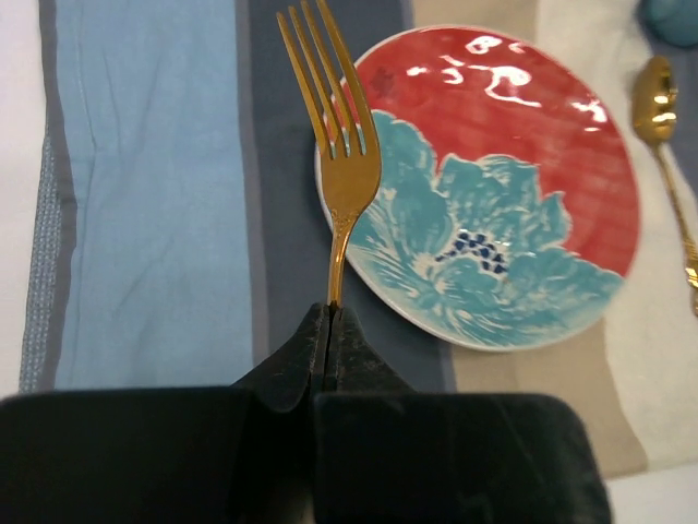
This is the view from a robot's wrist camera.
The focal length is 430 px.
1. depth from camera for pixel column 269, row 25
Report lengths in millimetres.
Pixel column 269, row 25 sits about 273 mm away.
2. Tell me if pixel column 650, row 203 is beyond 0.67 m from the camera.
No.
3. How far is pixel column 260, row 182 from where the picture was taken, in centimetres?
Somewhere near 24.6 cm.
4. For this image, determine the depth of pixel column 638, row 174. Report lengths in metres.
Approximately 0.307 m.
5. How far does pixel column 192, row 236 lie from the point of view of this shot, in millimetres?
That's 234 mm.
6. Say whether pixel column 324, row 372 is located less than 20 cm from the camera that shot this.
Yes.
